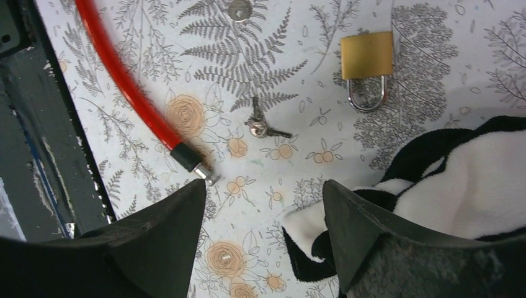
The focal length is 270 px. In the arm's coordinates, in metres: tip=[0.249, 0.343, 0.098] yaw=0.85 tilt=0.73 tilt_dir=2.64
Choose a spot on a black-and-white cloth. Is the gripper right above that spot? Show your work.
Black-and-white cloth: pixel (453, 186)
Going straight down, the gripper lands at: (284, 155)
Gap right in the image ~ 0.109 m
Gap up in the image ~ -0.004 m
Image right, in the arm's axes = (cos(yaw), sin(yaw)) = (cos(0.85), sin(0.85)) = (0.660, 0.751)
Image up, in the arm's axes = (-sin(yaw), cos(yaw)) = (-0.751, 0.660)
Move = gap right * image right + gap up * image up = 0.109 * (0.660, 0.751) + (-0.004) * (-0.751, 0.660) = (0.075, 0.079) m
Goal = tip + move = (0.249, 0.343) + (0.075, 0.079) = (0.324, 0.422) m
Length of the move = sqrt(0.075**2 + 0.079**2) = 0.109 m
Lined up (within 0.02 m)? 0.109 >= 0.02, so no
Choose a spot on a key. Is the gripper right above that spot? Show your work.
Key: pixel (261, 125)
Going straight down, the gripper lands at: (284, 155)
Gap right in the image ~ -0.020 m
Gap up in the image ~ 0.027 m
Image right, in the arm's axes = (cos(yaw), sin(yaw)) = (cos(0.85), sin(0.85)) = (0.660, 0.751)
Image up, in the arm's axes = (-sin(yaw), cos(yaw)) = (-0.751, 0.660)
Move = gap right * image right + gap up * image up = -0.020 * (0.660, 0.751) + 0.027 * (-0.751, 0.660) = (-0.033, 0.003) m
Goal = tip + move = (0.249, 0.343) + (-0.033, 0.003) = (0.216, 0.346) m
Length of the move = sqrt((-0.033)**2 + 0.003**2) = 0.033 m
Lined up (within 0.02 m)? 0.033 >= 0.02, so no
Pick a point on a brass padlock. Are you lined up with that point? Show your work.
Brass padlock: pixel (368, 57)
Going straight down, the gripper lands at: (284, 155)
Gap right in the image ~ 0.064 m
Gap up in the image ~ 0.079 m
Image right, in the arm's axes = (cos(yaw), sin(yaw)) = (cos(0.85), sin(0.85)) = (0.660, 0.751)
Image up, in the arm's axes = (-sin(yaw), cos(yaw)) = (-0.751, 0.660)
Move = gap right * image right + gap up * image up = 0.064 * (0.660, 0.751) + 0.079 * (-0.751, 0.660) = (-0.017, 0.100) m
Goal = tip + move = (0.249, 0.343) + (-0.017, 0.100) = (0.232, 0.443) m
Length of the move = sqrt((-0.017)**2 + 0.100**2) = 0.101 m
Lined up (within 0.02 m)? 0.101 >= 0.02, so no
